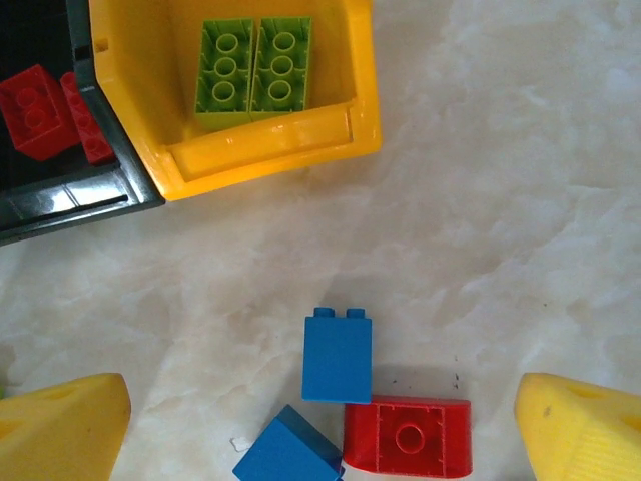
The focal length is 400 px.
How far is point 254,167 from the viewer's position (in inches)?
8.12

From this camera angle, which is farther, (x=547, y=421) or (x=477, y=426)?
(x=477, y=426)

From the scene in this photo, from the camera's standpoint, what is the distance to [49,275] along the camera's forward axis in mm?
241

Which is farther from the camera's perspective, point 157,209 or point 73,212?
point 157,209

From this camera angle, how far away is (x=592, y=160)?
0.731 ft

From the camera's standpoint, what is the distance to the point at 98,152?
22.7 centimetres

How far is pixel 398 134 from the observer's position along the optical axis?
237mm

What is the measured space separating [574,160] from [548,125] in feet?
0.08

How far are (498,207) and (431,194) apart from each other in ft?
0.12

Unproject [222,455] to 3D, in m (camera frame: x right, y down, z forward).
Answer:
(-0.052, 0.113, 0.210)

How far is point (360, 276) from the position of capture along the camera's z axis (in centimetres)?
22.3

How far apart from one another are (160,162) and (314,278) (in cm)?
10.1

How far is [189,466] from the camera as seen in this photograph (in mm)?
210

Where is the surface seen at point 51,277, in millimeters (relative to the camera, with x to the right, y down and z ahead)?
(-166, 20, 240)

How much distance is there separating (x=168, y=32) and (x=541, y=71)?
0.772 feet

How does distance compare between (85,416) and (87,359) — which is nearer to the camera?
(85,416)

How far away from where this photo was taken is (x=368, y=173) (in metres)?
0.23
